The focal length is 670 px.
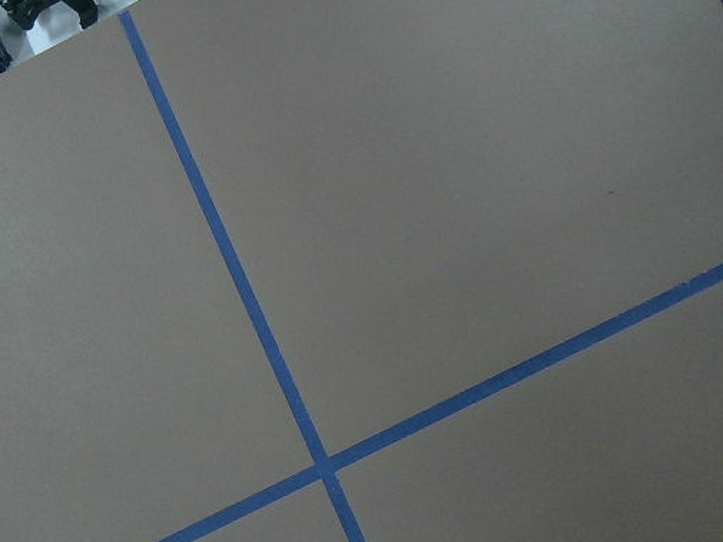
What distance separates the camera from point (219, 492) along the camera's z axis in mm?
451

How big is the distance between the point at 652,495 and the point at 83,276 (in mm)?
418

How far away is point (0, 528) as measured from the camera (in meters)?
0.462

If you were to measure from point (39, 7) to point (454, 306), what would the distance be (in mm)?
491

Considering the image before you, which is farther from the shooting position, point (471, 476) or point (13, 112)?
point (13, 112)

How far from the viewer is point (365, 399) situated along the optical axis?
45.3 centimetres

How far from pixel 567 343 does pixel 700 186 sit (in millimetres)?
140

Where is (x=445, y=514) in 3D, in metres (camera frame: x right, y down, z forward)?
(0.054, 0.156, 0.433)

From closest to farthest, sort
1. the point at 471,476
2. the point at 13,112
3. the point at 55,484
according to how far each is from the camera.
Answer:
the point at 471,476, the point at 55,484, the point at 13,112

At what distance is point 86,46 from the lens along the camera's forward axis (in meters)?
0.537

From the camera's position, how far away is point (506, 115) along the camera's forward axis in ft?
1.587

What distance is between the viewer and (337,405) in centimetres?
45.5

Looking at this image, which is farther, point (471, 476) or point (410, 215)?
point (410, 215)

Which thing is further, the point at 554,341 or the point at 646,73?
the point at 646,73

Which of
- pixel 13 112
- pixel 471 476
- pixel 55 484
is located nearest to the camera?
pixel 471 476

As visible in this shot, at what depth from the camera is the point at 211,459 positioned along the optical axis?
0.456 m

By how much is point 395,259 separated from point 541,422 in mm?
144

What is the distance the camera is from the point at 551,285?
455mm

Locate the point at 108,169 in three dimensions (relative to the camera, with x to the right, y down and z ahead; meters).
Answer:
(-0.198, -0.079, 0.511)

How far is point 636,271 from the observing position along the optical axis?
1.480 feet

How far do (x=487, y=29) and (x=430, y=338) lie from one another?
236mm

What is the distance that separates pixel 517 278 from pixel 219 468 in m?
0.241

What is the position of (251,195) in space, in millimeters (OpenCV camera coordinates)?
(-82, -57, 493)
